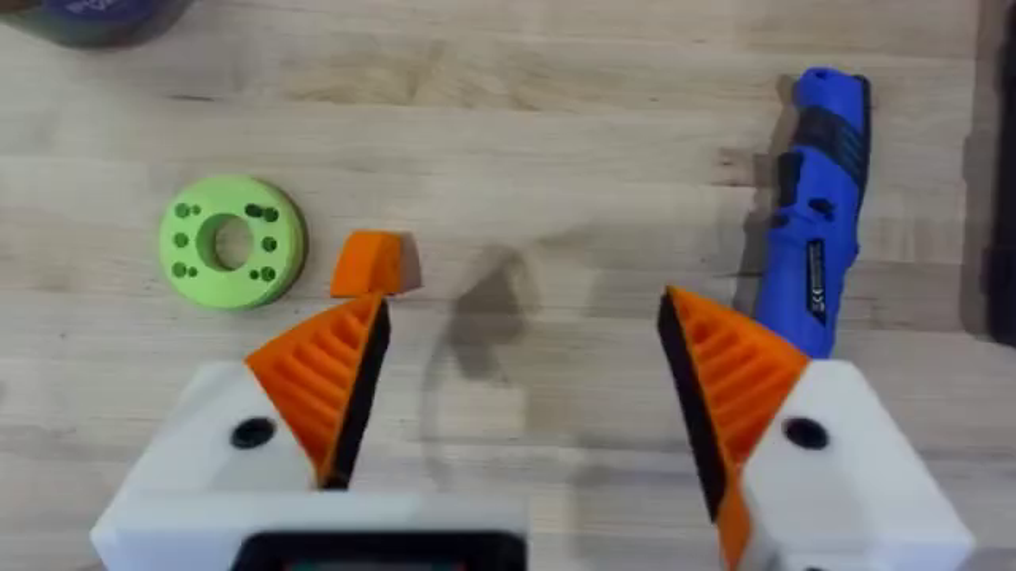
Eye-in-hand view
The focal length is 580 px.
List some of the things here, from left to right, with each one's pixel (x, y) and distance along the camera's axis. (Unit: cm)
green plastic ring: [188, 227]; 37.3 cm
small orange block: [370, 260]; 31.6 cm
blue cordless screwdriver: [813, 240]; 34.7 cm

